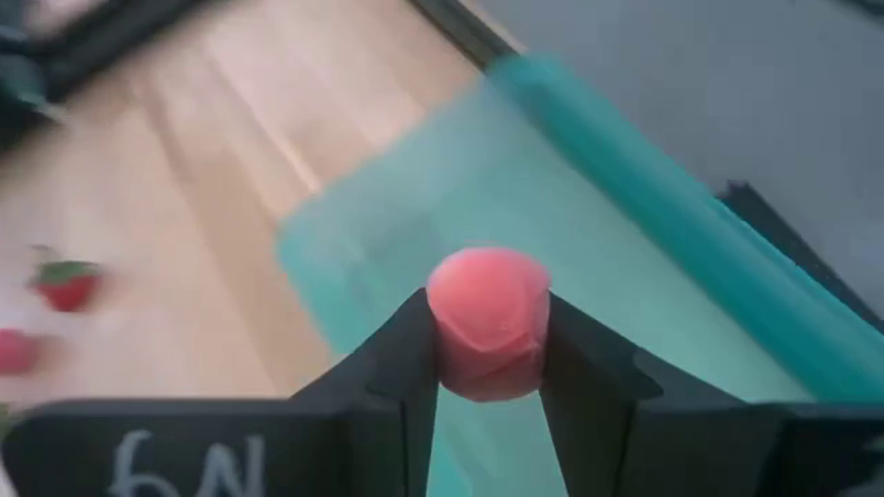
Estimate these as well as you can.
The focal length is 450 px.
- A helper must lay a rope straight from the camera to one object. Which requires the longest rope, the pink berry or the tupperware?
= the tupperware
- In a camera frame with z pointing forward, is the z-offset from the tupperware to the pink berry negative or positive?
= negative
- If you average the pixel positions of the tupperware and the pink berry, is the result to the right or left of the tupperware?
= left
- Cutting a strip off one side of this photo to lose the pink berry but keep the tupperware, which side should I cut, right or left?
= left
